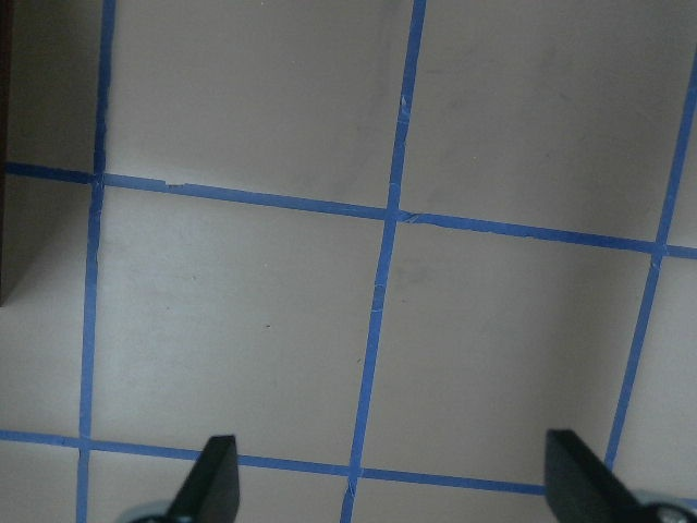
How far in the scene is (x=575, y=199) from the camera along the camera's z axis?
1.437 feet

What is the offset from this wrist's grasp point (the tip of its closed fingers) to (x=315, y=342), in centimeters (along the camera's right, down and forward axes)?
(-4.3, 1.5, 29.1)

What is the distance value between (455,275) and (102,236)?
305 mm

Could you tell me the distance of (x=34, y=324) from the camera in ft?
1.44

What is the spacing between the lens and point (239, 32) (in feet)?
1.33

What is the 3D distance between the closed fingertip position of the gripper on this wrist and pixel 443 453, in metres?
0.34

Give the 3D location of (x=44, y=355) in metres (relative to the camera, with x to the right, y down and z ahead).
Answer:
(-0.270, 0.083, 0.445)

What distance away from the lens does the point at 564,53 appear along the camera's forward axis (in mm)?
418

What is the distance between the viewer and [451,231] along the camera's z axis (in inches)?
17.29

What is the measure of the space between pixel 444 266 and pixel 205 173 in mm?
219

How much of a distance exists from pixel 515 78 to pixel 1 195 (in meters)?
0.44

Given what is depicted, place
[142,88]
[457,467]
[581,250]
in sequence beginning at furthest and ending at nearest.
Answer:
[457,467] → [581,250] → [142,88]

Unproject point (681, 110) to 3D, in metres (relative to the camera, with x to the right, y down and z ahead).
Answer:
(0.281, -0.128, 0.428)

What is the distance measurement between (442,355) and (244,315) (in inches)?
7.11

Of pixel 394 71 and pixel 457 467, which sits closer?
pixel 394 71

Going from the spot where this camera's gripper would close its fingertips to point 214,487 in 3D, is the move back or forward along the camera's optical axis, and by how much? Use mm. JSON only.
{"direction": "back", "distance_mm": 38}

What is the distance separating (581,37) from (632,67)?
51 mm

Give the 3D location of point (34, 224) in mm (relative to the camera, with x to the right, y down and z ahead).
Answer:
(-267, -31, 426)

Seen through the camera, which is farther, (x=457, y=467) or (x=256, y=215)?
(x=457, y=467)

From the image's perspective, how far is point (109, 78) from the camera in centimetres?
40.9

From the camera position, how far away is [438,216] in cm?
43.7

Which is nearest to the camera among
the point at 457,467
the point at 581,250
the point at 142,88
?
the point at 142,88

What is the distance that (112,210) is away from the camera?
42.6cm

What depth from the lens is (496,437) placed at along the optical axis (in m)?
0.47

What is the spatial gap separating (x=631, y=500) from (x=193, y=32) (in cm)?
42.2

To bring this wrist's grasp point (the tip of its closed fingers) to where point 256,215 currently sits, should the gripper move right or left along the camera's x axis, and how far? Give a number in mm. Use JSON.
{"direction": "left", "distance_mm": 92}

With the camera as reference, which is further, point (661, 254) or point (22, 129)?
point (661, 254)
